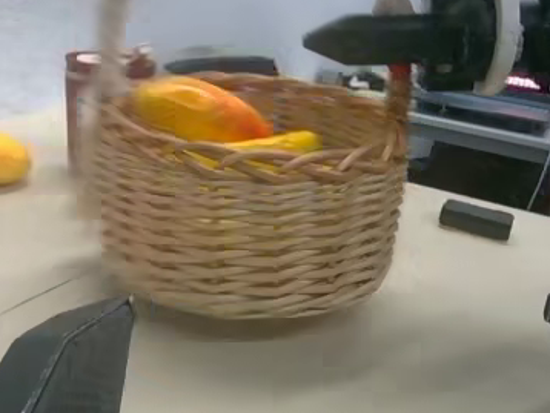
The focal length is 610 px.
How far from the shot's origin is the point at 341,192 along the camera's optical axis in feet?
1.051

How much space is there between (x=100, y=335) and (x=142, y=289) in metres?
0.272

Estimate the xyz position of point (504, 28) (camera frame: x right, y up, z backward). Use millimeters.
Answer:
(119, 92, -325)

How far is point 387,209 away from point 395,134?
43 millimetres

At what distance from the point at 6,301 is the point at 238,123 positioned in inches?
7.24

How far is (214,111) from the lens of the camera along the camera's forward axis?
38.9cm

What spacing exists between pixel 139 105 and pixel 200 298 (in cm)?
12.8

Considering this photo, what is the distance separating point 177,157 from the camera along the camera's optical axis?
12.10 inches

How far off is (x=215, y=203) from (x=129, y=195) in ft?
0.165

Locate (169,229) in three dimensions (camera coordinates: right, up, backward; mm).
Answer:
(-56, -13, -321)

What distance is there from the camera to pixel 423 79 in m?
0.356

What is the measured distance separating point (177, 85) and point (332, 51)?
0.355 feet

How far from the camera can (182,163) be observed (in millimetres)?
306

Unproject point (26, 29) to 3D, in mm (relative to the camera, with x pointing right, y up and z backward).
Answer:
(-329, 233, -825)

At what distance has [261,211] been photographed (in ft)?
1.015

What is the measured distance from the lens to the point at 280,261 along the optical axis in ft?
1.052

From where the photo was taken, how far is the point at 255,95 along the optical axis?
49.1 cm

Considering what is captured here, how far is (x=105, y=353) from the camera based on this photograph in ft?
0.276
